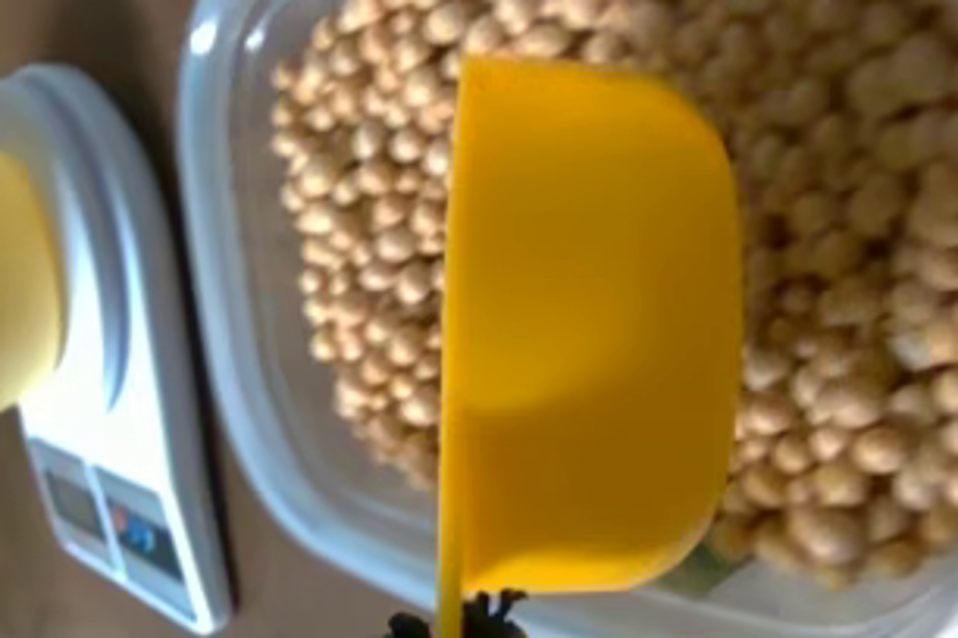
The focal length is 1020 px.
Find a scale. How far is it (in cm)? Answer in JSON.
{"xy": [111, 414], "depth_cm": 39.3}
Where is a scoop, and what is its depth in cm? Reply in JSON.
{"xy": [593, 261], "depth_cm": 10.3}
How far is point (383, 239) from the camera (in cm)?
19.1
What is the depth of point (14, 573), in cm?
63.0
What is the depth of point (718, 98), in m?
0.14
